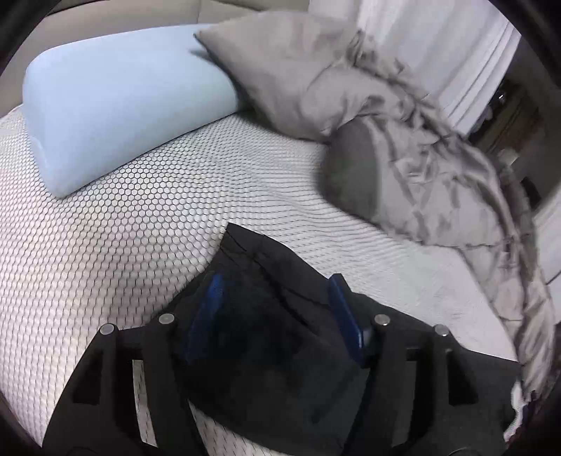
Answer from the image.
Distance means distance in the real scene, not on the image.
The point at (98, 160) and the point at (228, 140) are twenty-four centimetres apart.
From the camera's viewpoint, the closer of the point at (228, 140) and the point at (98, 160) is the point at (98, 160).
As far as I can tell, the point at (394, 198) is thirty-five centimetres from the camera.
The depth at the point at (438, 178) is forty-four centimetres.
